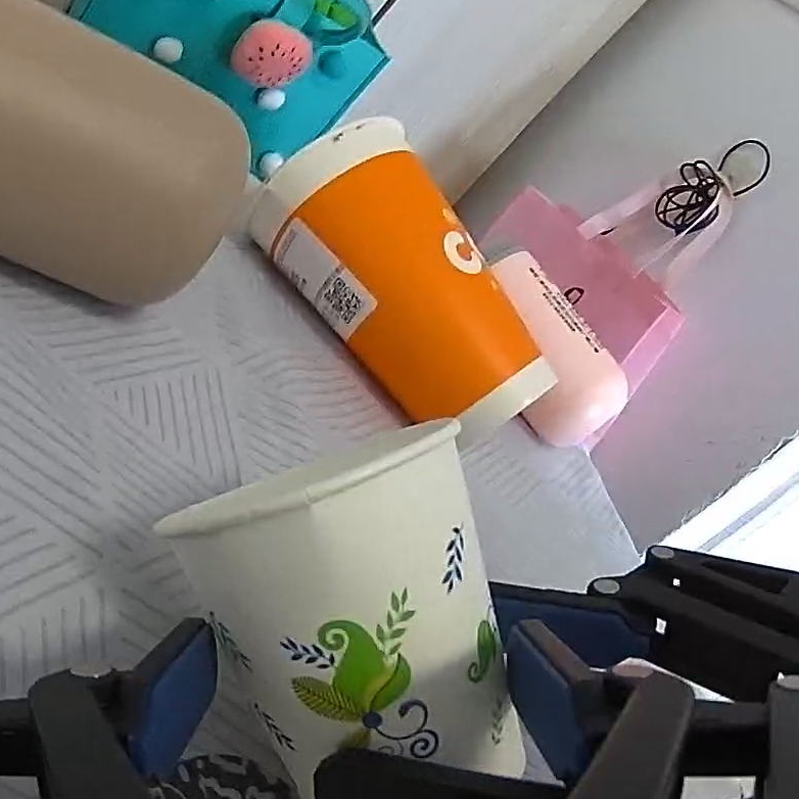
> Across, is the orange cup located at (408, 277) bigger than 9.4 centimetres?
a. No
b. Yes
a.
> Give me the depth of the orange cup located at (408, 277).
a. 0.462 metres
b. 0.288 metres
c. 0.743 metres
b.
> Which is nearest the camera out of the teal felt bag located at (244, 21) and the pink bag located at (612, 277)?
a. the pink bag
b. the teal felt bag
b.
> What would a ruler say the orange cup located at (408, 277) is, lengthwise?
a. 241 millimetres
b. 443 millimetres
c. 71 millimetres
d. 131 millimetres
d.
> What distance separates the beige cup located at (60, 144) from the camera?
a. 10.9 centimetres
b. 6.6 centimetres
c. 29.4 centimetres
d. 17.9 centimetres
d.
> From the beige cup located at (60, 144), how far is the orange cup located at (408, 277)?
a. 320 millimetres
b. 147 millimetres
b.
